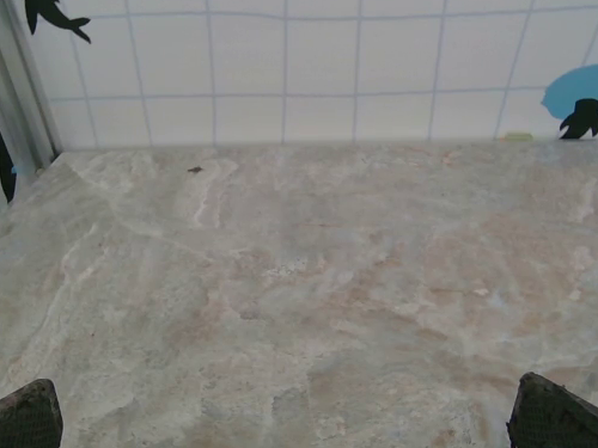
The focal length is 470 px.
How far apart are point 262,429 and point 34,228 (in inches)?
9.87

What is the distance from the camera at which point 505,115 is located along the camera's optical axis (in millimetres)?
493

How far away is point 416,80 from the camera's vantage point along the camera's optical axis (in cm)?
47.2

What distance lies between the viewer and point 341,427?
21.3 cm

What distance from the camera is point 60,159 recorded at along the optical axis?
1.485ft

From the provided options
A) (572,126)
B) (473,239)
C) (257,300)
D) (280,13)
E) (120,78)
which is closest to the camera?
(257,300)

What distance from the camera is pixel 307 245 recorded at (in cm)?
32.8

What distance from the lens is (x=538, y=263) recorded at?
308 mm

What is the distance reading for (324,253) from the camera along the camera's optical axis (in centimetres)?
32.0

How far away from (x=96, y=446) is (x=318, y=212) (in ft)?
0.72

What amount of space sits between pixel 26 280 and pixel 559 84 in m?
0.50

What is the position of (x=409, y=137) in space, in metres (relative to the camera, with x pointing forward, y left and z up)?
(0.506, -0.117, 0.091)

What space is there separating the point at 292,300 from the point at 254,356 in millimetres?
48

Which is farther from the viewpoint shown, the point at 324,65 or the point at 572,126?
the point at 572,126

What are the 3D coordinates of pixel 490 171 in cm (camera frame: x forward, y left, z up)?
(41.1, -16.5, 4.5)

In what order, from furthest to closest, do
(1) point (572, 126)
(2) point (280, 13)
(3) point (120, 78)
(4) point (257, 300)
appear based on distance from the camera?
(1) point (572, 126)
(3) point (120, 78)
(2) point (280, 13)
(4) point (257, 300)

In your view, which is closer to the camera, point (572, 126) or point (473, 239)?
point (473, 239)

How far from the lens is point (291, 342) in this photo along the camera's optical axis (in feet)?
0.84

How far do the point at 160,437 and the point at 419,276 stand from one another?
0.18 m

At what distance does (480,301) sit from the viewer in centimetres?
28.0

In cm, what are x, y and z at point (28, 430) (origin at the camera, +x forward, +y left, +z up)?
(8.0, 4.9, -3.7)

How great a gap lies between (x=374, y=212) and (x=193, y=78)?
239 millimetres
